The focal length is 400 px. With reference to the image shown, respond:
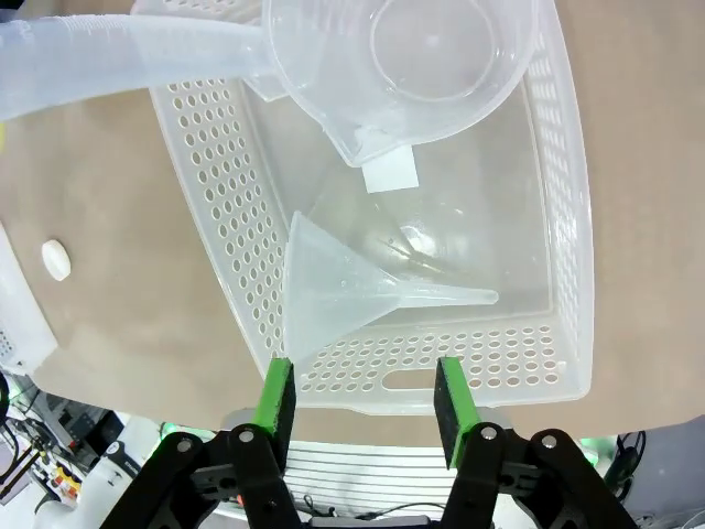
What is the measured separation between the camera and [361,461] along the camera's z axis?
0.630 metres

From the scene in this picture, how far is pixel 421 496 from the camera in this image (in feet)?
2.089

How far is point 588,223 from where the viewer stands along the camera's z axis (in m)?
0.166

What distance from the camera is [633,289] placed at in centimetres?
24.0

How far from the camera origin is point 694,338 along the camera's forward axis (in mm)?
236

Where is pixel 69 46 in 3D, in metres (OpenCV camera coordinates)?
(-0.090, -0.071, 0.088)

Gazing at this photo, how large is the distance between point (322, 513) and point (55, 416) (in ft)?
4.790

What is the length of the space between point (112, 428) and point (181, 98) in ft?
7.479

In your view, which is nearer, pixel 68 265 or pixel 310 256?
pixel 310 256

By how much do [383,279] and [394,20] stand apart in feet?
0.594

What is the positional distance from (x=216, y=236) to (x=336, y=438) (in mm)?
267

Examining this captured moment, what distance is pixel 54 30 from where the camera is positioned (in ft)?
0.260

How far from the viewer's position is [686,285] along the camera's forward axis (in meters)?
0.224

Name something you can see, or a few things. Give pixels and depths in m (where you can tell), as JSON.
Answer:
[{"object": "basket", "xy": [573, 238], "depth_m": 0.184}, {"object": "clear funnel", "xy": [349, 290]}, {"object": "beaker", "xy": [411, 57]}]

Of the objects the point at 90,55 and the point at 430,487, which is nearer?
the point at 90,55

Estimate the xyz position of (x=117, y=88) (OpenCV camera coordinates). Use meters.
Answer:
(-0.089, -0.069, 0.120)

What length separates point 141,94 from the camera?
0.282 metres

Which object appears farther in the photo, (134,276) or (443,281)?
(134,276)
